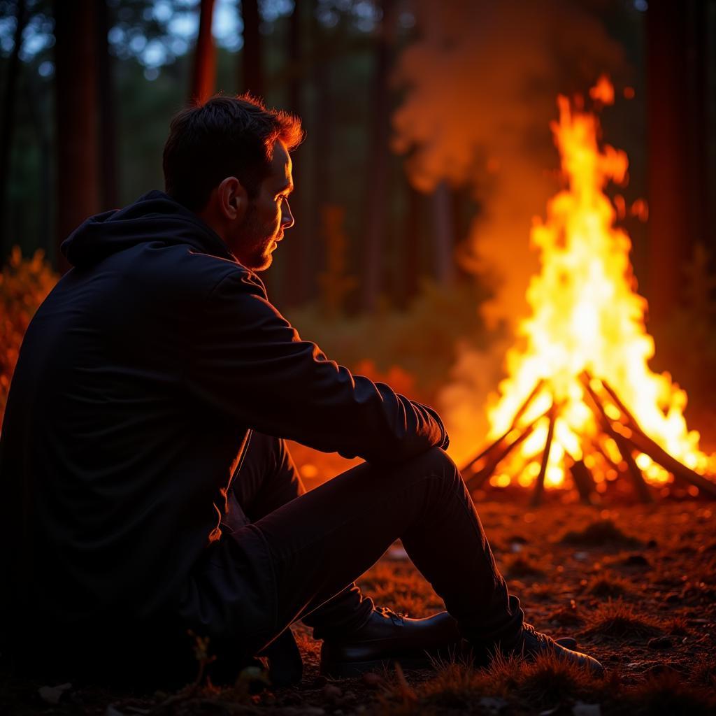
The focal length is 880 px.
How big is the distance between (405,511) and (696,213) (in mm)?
13816

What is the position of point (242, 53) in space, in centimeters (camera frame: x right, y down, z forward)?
(-148, -388, 1123)

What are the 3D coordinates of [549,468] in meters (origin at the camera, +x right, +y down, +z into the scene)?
(1.44, 0.83, 6.61)

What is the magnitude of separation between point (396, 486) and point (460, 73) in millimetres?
9701

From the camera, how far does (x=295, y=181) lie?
19.6 m

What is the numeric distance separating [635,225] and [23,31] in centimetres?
1448

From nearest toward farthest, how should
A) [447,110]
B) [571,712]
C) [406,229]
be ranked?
1. [571,712]
2. [447,110]
3. [406,229]

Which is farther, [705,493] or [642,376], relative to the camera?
[642,376]

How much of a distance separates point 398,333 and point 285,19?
15.5 metres

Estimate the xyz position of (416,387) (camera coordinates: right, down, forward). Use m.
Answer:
(0.76, 0.38, 11.50)

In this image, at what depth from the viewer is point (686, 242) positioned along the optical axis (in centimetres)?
1030

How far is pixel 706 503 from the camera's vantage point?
5.81 meters

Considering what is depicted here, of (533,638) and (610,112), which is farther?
(610,112)

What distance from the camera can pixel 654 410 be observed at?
6.76 metres

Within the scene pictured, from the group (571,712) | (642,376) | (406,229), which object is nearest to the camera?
(571,712)

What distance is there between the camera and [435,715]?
2.29 meters

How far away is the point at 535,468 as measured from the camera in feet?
22.0

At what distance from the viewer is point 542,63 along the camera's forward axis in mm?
10031

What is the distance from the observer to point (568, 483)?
6.54 meters

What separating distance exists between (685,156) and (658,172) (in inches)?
14.8

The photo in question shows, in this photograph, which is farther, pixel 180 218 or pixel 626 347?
pixel 626 347

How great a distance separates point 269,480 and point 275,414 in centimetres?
73

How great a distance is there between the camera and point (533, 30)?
9.88m
